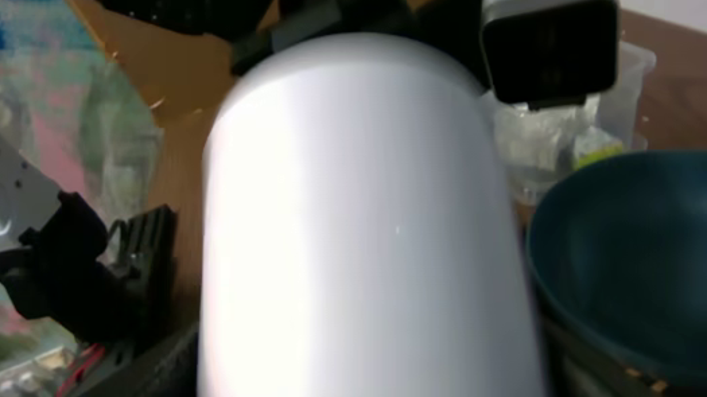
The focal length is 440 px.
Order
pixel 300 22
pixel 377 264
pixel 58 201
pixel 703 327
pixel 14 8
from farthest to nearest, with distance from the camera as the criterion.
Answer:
pixel 14 8, pixel 58 201, pixel 703 327, pixel 300 22, pixel 377 264

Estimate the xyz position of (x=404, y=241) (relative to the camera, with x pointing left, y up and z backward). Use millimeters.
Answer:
(-9, -7, -73)

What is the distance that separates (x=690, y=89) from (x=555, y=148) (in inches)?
7.28

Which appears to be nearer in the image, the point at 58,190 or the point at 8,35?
the point at 58,190

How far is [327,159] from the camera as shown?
3.10 inches

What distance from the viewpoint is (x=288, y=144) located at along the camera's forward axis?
8.2 cm

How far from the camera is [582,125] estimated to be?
0.430 metres

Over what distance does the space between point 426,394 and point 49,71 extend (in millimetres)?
990

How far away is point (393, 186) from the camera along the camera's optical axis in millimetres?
77

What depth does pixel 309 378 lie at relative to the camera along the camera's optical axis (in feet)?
0.216

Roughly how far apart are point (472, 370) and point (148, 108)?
95.8cm

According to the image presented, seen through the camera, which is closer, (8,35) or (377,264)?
(377,264)

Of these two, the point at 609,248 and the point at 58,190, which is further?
the point at 58,190

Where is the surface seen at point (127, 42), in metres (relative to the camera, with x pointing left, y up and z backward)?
(0.418, 0.289, -0.807)

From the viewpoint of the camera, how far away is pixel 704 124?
419 mm

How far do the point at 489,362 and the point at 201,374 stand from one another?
0.167 feet

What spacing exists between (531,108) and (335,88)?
0.114m

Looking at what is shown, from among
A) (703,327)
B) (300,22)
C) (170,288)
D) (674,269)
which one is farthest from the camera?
(170,288)

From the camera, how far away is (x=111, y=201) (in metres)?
0.986

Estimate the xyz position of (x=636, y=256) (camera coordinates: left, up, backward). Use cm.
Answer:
(-22.0, -4.5, -33.5)

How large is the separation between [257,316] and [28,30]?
0.954m

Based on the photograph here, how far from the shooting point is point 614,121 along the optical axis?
1.376ft

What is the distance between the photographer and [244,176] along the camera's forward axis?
8.5 centimetres
